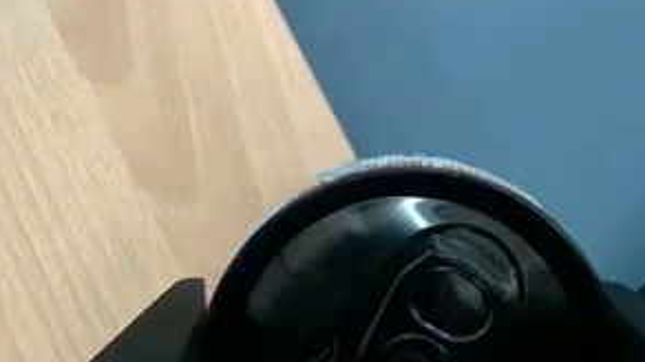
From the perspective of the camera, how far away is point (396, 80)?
0.274m

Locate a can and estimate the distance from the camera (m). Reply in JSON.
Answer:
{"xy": [405, 358], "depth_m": 0.086}

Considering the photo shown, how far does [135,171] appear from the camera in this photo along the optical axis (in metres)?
0.235

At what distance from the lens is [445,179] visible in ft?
0.288

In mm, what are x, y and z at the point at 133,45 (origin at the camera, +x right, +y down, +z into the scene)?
(-61, -44, 234)

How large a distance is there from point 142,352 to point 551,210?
22.2cm

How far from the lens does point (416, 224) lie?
87 millimetres

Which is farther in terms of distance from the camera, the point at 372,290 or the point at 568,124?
the point at 568,124

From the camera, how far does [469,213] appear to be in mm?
87

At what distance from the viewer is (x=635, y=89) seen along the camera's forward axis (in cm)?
26.9

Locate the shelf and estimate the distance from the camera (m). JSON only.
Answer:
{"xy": [47, 40], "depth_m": 0.236}

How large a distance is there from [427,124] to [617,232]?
0.278ft

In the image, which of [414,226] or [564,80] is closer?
[414,226]

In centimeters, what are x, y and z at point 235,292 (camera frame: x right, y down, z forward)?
(-1.1, 1.4, 9.1)

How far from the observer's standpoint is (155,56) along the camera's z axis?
234 millimetres

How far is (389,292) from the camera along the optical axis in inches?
3.41

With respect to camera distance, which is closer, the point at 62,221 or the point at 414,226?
the point at 414,226

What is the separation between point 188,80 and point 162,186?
3.6 centimetres

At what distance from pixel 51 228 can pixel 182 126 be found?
0.055 m
